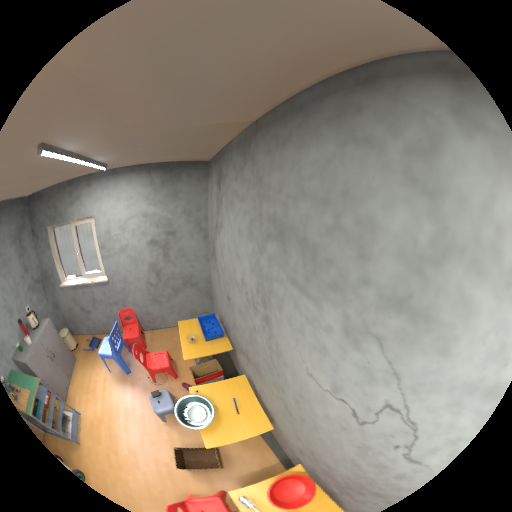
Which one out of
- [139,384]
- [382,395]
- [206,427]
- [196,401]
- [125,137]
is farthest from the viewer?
[139,384]

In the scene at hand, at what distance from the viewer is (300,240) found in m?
0.628

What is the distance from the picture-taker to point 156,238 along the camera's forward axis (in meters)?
2.128

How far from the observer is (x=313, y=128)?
0.454 m

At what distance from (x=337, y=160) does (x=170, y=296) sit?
2817 mm

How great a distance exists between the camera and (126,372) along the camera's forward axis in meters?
1.539

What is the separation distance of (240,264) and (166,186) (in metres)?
1.615

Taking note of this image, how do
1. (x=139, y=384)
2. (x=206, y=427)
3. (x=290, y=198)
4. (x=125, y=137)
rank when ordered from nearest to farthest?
(x=290, y=198) → (x=125, y=137) → (x=206, y=427) → (x=139, y=384)

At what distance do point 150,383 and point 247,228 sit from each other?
7.883ft

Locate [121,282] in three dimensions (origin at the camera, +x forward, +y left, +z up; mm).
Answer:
(2054, 2073, -408)

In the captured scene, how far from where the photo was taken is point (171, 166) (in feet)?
6.166

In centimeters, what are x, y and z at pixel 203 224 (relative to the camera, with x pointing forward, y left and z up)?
(237.1, 75.9, 45.5)

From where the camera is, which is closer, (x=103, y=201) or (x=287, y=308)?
(x=287, y=308)

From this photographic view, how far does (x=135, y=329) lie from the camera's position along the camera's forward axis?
82.72 inches

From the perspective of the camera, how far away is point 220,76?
35.7 centimetres

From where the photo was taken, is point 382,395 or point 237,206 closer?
point 382,395

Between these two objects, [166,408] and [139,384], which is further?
[139,384]

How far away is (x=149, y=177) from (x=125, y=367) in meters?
2.653

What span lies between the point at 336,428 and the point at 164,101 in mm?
1667

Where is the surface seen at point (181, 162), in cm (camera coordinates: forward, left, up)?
(191.8, 100.1, 125.7)

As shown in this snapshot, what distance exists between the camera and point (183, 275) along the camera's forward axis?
2.493 meters

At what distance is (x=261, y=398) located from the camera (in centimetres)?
128.3

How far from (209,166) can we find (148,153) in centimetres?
90.9
